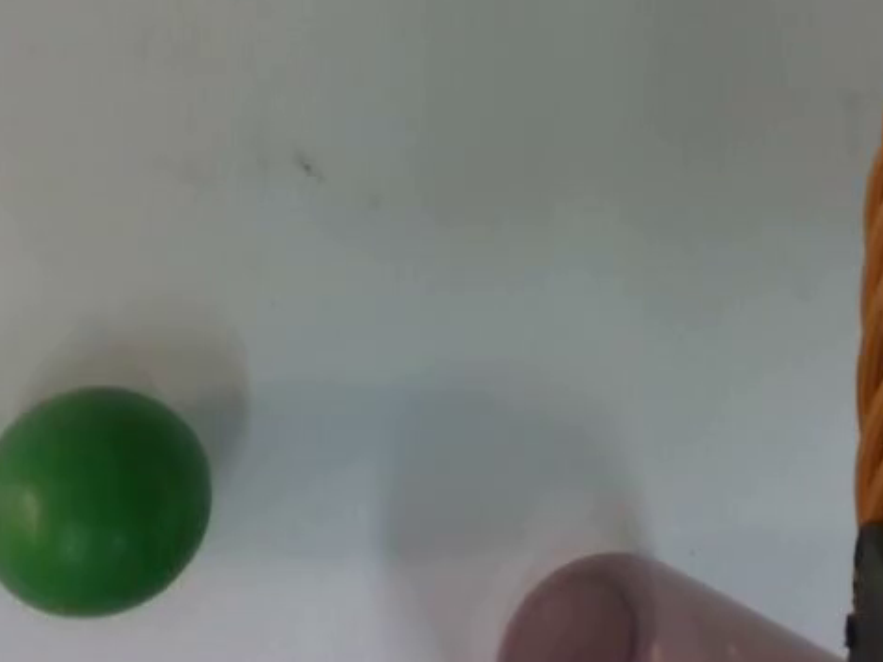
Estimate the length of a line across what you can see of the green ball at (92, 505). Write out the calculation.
True size ≈ 4.2 cm
Opposite edges: (92, 387), (92, 616)
Size in the image = 616 − 387 = 229 px
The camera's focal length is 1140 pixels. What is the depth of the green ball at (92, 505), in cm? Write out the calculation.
Depth = focal length × true size / size in the image = 1140 × 4.2 / 229 = 20.9 cm
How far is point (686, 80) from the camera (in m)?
0.30
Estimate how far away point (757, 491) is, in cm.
33.0
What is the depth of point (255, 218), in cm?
25.4
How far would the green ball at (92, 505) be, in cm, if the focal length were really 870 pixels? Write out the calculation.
Depth = focal length × true size / size in the image = 870 × 4.2 / 229 = 16.0 cm
